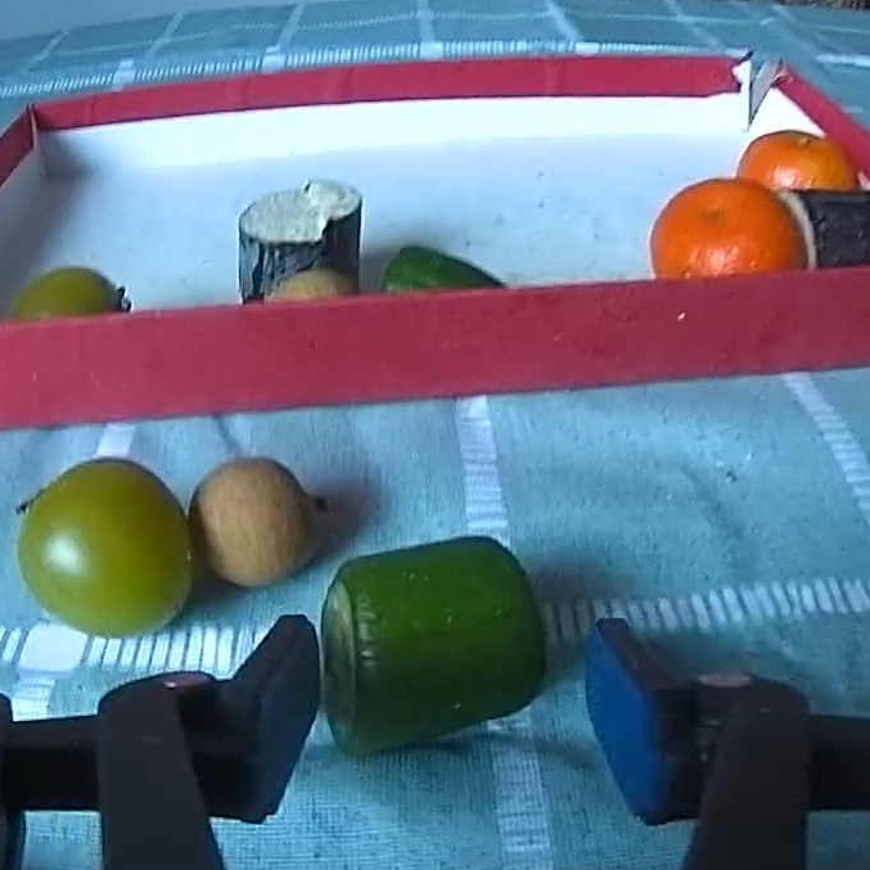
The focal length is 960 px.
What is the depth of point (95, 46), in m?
0.608
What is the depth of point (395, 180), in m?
0.356
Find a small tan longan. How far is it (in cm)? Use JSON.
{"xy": [252, 519], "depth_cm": 18.4}
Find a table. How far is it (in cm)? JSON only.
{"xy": [740, 491], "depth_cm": 21.3}
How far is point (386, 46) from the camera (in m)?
0.548
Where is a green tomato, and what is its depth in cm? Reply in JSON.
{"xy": [107, 545], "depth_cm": 16.7}
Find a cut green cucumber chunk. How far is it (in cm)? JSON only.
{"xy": [435, 641], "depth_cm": 14.9}
